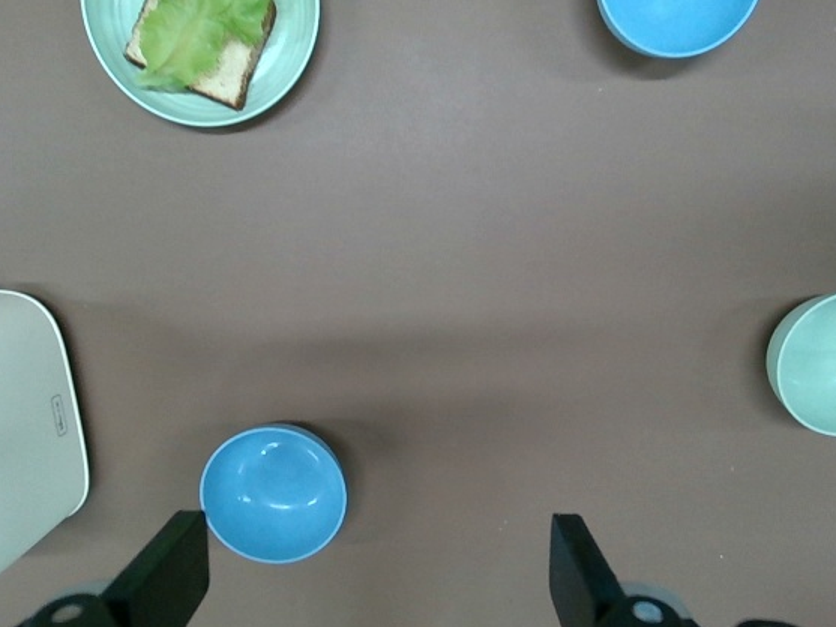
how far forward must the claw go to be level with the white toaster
297 millimetres ahead.

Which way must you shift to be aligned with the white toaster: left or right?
I'm going with left.

